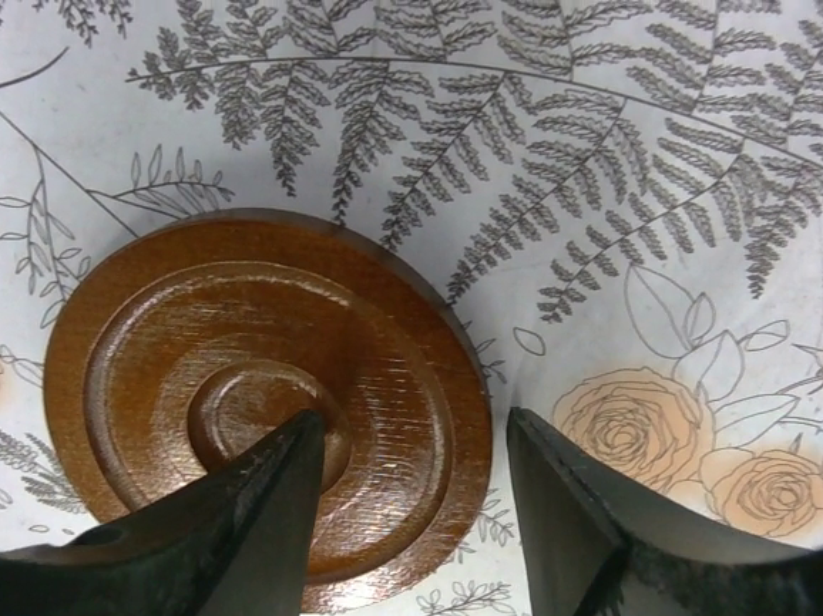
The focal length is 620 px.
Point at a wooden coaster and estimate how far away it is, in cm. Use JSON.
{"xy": [251, 319], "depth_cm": 13.8}
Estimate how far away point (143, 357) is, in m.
0.143
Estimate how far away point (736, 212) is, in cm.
12.7
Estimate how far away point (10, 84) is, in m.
0.129
